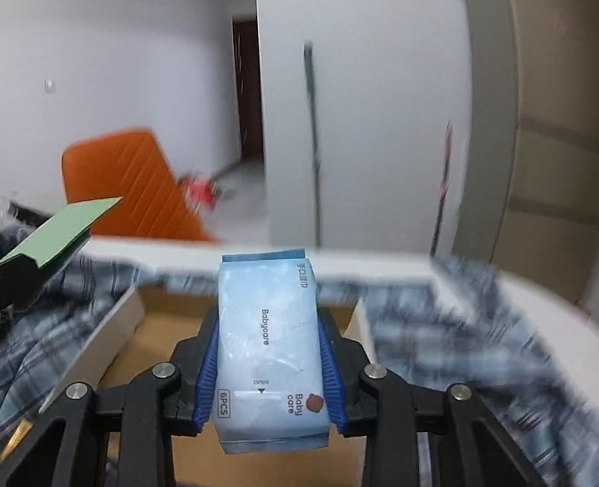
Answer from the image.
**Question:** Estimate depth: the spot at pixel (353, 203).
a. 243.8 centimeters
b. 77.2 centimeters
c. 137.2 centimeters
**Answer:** c.

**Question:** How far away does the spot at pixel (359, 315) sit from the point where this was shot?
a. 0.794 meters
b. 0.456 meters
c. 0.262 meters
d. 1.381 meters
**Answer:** c.

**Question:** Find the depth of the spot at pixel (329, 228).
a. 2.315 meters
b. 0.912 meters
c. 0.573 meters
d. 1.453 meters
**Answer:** d.

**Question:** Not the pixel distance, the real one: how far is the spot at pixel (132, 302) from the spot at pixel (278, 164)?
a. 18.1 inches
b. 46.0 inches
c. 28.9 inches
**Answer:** b.

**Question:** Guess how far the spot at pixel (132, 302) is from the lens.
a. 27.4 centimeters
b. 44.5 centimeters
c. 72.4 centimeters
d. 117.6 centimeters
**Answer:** a.

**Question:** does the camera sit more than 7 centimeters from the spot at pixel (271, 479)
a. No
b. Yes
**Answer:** b.

